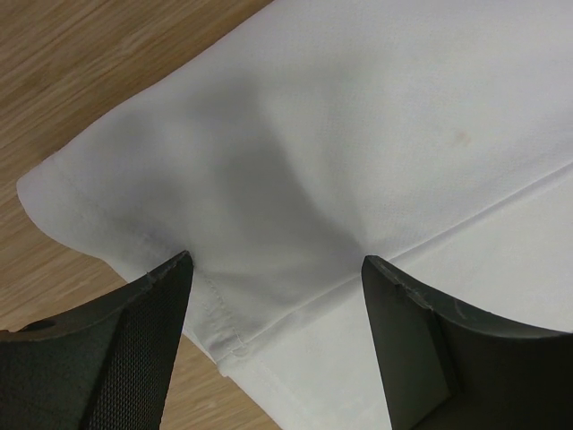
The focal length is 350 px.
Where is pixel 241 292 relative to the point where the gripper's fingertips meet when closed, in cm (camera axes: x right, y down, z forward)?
(-1.8, 1.7, 1.3)

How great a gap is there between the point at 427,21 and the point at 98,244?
15.1 cm

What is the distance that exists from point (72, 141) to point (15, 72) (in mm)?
26

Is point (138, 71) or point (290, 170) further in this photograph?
point (290, 170)

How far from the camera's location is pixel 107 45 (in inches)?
4.49

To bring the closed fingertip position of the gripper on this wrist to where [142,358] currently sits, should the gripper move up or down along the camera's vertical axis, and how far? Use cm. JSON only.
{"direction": "down", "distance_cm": 2.0}

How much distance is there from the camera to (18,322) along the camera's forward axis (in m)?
0.16

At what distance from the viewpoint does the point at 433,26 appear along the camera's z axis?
12.1cm

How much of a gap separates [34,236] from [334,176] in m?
0.12

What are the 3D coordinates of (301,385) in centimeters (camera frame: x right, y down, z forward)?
(0.8, 9.6, 19.8)

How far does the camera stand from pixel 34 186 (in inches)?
5.17

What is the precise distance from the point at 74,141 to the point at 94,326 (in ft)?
0.27

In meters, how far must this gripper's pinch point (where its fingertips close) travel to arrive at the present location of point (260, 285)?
0.02

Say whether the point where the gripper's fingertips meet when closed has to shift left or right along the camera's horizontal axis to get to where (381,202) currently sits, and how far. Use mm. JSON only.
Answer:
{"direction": "right", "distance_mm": 43}

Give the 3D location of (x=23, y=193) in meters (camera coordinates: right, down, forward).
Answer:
(-0.100, -0.009, 0.132)

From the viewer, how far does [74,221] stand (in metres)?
0.14

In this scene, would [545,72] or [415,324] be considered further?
[545,72]

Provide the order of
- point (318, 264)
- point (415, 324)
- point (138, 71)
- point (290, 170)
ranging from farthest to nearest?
point (318, 264) > point (290, 170) > point (138, 71) > point (415, 324)

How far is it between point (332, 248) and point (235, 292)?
4.9cm

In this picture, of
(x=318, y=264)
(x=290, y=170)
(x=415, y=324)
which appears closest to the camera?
(x=415, y=324)

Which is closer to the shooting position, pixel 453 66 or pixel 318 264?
pixel 453 66

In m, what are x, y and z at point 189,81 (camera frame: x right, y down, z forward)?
(-0.034, -0.047, 0.121)

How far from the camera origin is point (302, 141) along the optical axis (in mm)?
133

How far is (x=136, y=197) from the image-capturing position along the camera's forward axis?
13.8 cm

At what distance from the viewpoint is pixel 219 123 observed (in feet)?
0.42

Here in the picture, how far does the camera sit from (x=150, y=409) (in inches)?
3.97

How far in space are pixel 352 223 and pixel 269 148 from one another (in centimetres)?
4.9
